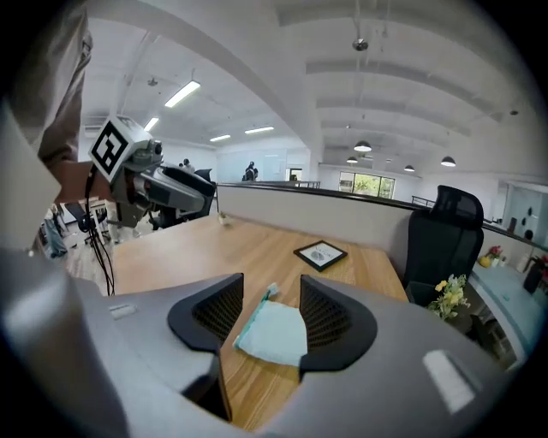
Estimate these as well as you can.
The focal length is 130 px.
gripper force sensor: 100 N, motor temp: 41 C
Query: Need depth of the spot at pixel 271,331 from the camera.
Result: 0.21 metres
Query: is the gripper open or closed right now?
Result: The gripper is open, with a clear gap between its fingers.
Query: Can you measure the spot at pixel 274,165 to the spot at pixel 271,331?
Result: 5.76 metres
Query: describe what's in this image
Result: A wide-angle wrist view of an office, with dark gripper fingers around a pale blue, flat, cloth-like item on a wooden desk, a framed picture further back and a black office chair to the right.
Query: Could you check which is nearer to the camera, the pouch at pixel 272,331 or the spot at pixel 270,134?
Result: the pouch at pixel 272,331
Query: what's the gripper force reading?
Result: The gripper force reading is 100 N.
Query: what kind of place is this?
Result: It looks like an open-plan office with white walls and ceiling lights.
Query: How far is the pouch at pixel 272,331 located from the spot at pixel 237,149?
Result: 6.63 metres
